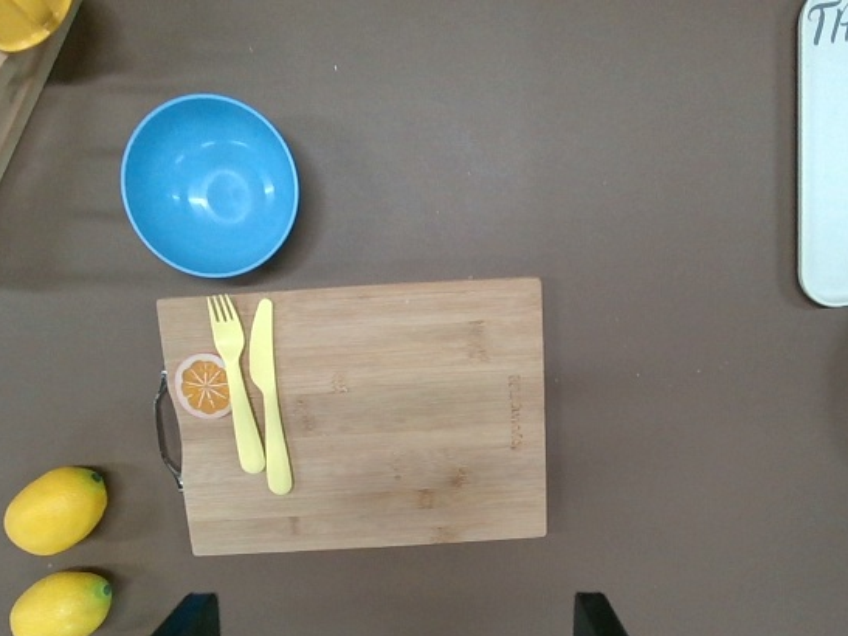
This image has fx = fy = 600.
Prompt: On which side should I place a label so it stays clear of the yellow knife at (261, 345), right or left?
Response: Right.

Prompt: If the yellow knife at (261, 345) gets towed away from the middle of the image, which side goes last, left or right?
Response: Right.

